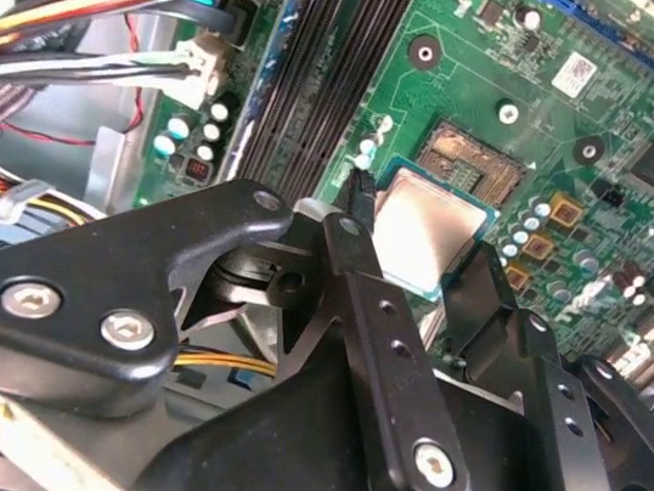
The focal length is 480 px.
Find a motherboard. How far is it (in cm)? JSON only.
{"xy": [578, 82], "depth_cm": 17.5}
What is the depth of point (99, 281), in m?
0.069
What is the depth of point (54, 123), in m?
0.201
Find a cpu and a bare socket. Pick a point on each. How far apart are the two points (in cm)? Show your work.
Cpu: at (433, 221), depth ≈ 15.2 cm
Bare socket: at (475, 162), depth ≈ 19.1 cm
Gap across the image ≈ 3.4 cm
Depth gap = 19.1 − 15.2 = 3.9 cm
Distance = √(gap across the image² + depth gap²) = √(3.4² + 3.9²) = 5.2 cm
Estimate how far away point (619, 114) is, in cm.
18.1
